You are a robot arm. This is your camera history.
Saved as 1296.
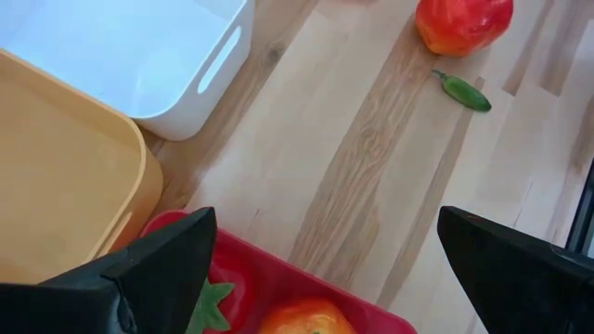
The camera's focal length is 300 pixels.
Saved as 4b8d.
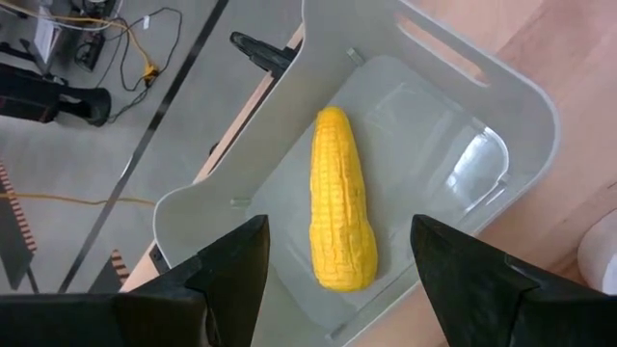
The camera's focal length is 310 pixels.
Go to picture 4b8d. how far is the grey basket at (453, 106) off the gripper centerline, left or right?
8.0 centimetres right to line up with the grey basket at (453, 106).
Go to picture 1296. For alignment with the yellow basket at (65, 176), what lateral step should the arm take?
19.8 centimetres left to line up with the yellow basket at (65, 176).
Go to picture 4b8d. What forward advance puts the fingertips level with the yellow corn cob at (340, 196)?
8.3 centimetres in the pointing direction.
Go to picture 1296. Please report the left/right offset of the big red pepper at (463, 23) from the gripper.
12.7 centimetres right to line up with the big red pepper at (463, 23).
